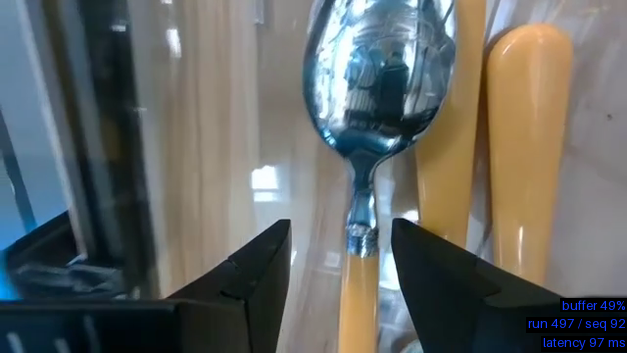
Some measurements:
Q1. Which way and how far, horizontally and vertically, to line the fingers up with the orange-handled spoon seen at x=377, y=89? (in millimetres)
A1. right by 5 mm; up by 49 mm

